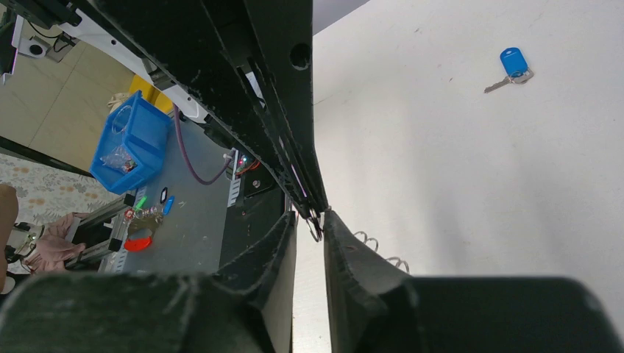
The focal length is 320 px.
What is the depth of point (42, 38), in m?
0.744
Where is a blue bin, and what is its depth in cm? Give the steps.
Pixel: (137, 125)
Edges: (117, 193), (148, 102)
Apparent span = √((148 - 117)² + (193 - 102)²) = 96 px
Actual span ≈ 26.0 cm
Distance from the camera = focal length × actual span / apparent span = 320 × 26.0 / 96 = 86.7 cm
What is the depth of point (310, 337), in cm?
38.5
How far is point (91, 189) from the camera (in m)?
2.305
